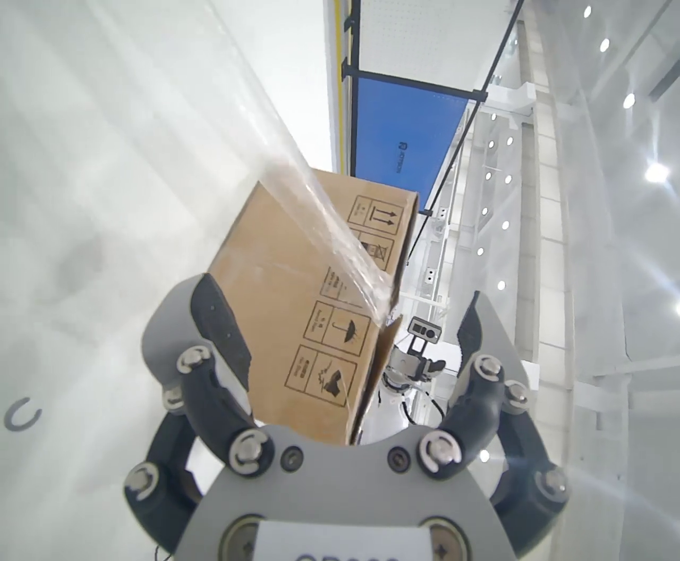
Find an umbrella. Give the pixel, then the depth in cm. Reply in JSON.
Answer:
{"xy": [338, 332], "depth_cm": 21.2}

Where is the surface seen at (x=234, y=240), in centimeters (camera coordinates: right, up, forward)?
(-10.8, 3.9, 24.2)

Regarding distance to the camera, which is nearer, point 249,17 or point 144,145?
point 144,145

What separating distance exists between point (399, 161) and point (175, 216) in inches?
112.54

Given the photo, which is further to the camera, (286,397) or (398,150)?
(398,150)

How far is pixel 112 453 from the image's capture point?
17.6 centimetres

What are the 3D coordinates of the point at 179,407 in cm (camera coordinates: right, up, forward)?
(-5.1, -3.8, 7.4)

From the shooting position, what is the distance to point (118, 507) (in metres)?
0.190

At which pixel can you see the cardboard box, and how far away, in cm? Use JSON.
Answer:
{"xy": [287, 297], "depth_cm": 22.2}

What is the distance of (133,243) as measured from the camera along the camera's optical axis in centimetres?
15.4

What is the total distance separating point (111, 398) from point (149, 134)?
176 mm

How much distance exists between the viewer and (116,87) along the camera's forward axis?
0.118 m

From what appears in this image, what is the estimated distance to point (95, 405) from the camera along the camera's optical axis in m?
0.155

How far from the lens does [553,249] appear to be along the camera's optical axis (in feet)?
16.522

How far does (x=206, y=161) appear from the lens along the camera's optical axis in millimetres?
191

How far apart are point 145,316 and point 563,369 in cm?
614.2

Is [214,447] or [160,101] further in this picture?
[160,101]

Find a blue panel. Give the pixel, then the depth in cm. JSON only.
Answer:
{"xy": [404, 132], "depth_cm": 237.5}

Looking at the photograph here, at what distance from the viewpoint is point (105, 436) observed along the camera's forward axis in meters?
0.167

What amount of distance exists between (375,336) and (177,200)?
0.182 metres
